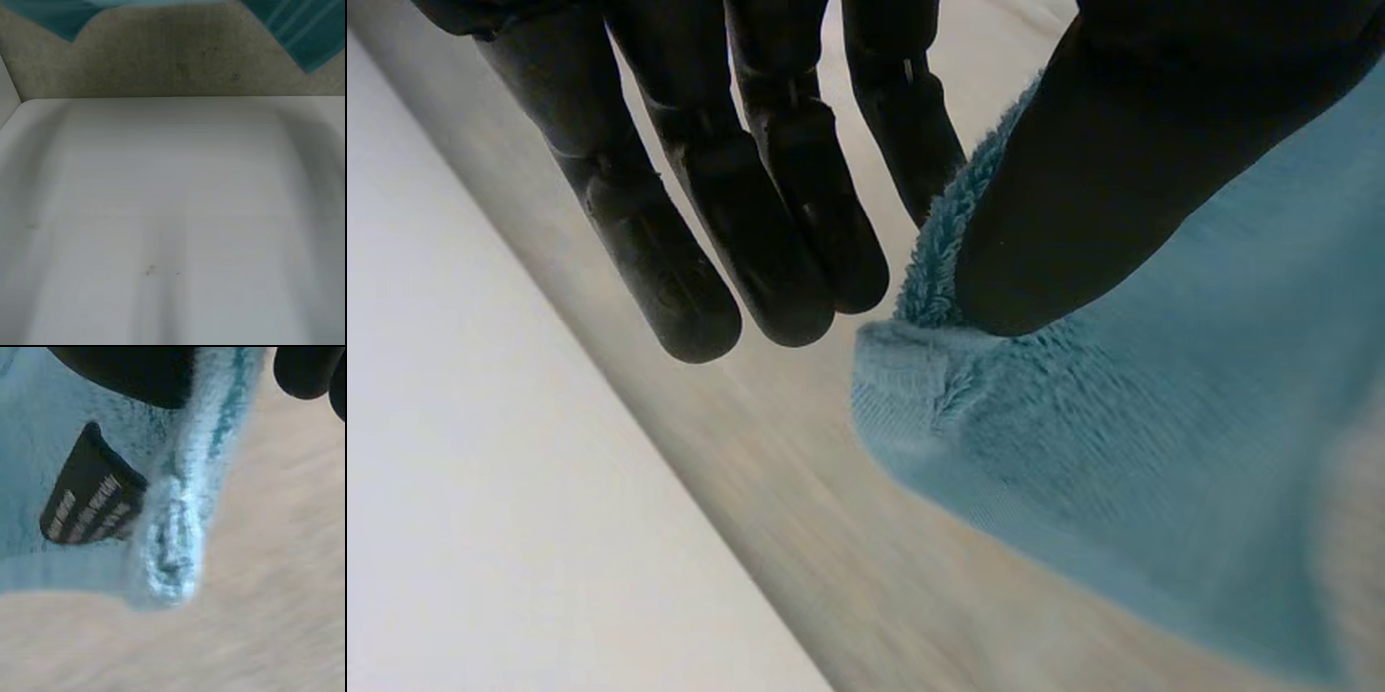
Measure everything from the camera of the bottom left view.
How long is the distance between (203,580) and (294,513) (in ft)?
0.39

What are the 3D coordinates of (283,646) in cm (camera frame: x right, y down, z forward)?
(12.2, 13.9, 64.9)

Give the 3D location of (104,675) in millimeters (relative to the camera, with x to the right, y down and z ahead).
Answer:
(-65, 156, 640)

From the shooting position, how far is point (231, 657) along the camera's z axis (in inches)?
25.46

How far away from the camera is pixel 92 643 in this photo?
63.2 cm

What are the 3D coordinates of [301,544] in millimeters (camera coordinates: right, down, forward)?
(139, 28, 627)

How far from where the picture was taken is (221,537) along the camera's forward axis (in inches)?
24.31

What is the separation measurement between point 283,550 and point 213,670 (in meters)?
0.15

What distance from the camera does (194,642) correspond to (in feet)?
2.10

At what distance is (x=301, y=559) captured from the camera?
24.82 inches

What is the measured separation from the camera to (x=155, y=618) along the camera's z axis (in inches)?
24.87

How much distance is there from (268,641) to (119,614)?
0.16m

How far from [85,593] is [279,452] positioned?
240 mm

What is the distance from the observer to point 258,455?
60.2 centimetres

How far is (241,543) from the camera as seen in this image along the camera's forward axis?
0.62 metres

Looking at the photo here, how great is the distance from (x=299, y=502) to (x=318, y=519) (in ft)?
0.10

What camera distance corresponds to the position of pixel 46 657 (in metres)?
0.63

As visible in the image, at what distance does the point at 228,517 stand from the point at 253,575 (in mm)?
69
